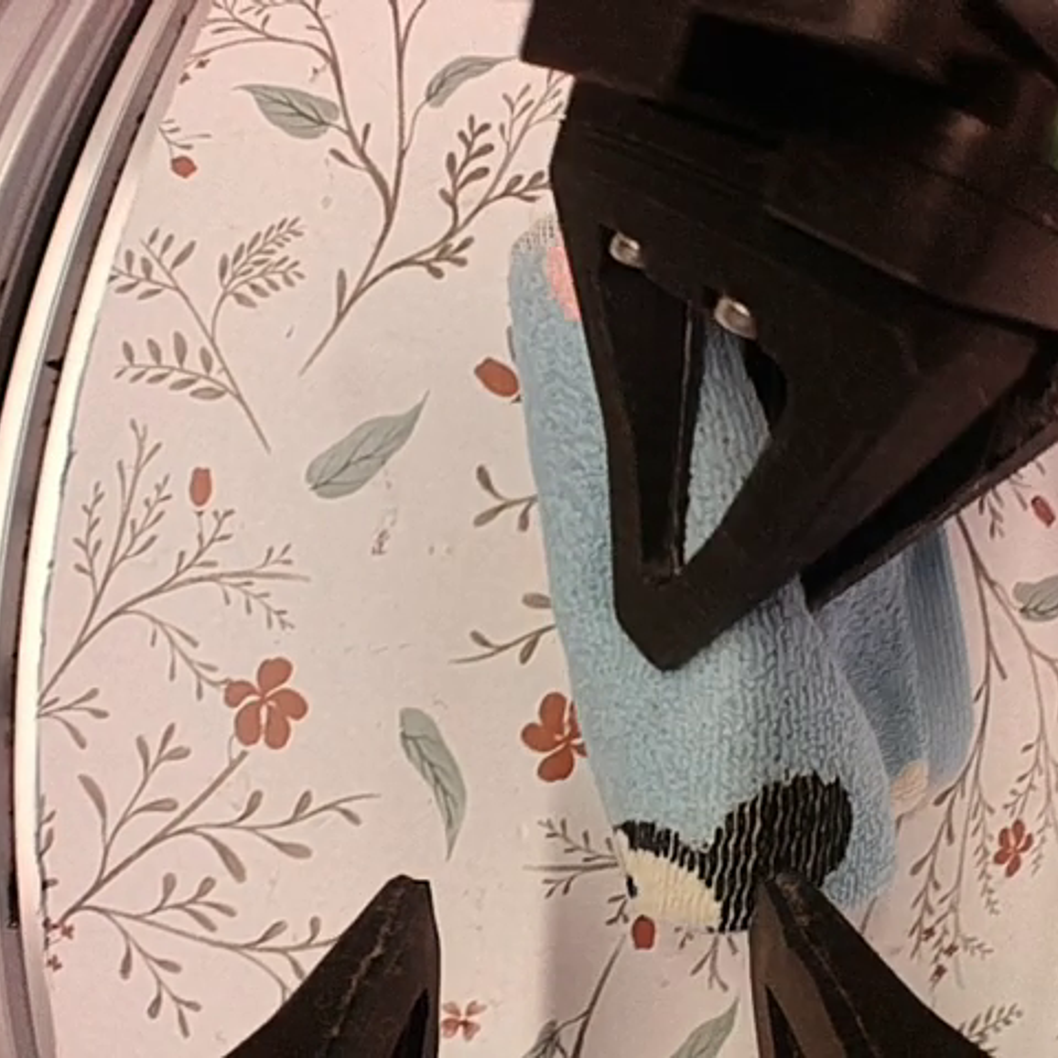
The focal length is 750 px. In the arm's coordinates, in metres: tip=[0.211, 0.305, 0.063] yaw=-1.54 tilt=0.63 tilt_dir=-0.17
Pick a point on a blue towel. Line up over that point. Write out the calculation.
Blue towel: pixel (746, 765)
Where the gripper would land: (555, 823)
Gap right in the image ≈ 0.024 m
Gap up in the image ≈ 0.018 m
Image right, in the arm's axes = (cos(yaw), sin(yaw)) = (cos(-1.54), sin(-1.54)) = (0.031, -1.000)
Image up, in the arm's axes = (-sin(yaw), cos(yaw)) = (1.000, 0.031)
Move = gap right × image right + gap up × image up = 0.024 × (0.031, -1.000) + 0.018 × (1.000, 0.031) = (0.019, -0.023) m
Goal = tip + move = (0.211, 0.305) + (0.019, -0.023) = (0.230, 0.282) m
Distance to move = √(0.019² + (-0.023)²) = 0.030 m
Lined up before the move (within 0.02 m)? 0.030 ≥ 0.02, so no
